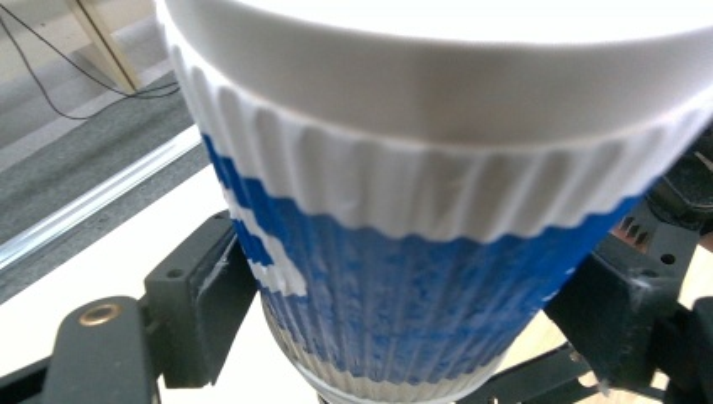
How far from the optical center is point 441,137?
3.9 cm

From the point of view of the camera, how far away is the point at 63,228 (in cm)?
115.3

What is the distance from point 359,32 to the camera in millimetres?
35

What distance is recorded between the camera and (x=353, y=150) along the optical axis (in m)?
0.041

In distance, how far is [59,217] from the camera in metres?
1.171

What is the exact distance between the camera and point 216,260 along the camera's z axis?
0.074 m

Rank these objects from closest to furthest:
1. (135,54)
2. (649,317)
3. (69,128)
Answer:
1. (649,317)
2. (69,128)
3. (135,54)

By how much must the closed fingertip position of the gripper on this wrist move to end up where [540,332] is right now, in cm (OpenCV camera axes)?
(18.3, 12.9, 26.7)

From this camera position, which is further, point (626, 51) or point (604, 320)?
point (604, 320)

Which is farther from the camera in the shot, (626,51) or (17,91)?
(17,91)

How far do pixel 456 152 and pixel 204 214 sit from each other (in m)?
0.458

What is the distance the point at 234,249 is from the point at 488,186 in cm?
5.7

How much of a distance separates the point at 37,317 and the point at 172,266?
0.448 metres

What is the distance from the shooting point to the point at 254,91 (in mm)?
41

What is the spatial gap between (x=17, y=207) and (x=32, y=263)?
227mm

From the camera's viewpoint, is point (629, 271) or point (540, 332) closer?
point (629, 271)

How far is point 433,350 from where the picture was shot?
0.222ft

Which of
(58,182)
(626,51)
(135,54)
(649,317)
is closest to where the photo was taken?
(626,51)

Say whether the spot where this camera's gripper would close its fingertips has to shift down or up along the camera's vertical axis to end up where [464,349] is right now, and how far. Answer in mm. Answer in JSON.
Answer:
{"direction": "down", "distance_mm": 20}

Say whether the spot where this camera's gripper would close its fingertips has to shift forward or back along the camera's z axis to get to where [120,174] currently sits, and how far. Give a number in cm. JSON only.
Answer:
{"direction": "forward", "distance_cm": 115.2}

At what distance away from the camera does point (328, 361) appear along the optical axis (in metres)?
0.076

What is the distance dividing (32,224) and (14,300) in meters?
1.017

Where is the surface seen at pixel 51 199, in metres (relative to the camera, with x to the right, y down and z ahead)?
(-1.021, -0.010, 1.209)

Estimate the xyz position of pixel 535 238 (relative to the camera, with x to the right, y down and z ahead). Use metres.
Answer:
(0.024, 0.005, 0.048)

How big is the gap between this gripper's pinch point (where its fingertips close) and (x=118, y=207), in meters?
1.362

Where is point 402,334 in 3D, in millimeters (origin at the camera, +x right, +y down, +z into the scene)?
(8, 23, 63)

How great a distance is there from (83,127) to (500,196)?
1.731 m
